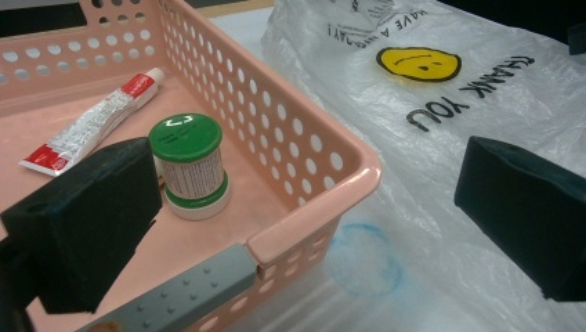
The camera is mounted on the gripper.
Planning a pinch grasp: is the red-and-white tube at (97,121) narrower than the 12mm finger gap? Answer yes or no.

no

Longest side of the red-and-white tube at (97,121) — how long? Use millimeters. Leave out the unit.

132

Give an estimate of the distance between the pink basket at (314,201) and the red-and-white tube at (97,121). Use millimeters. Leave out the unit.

207

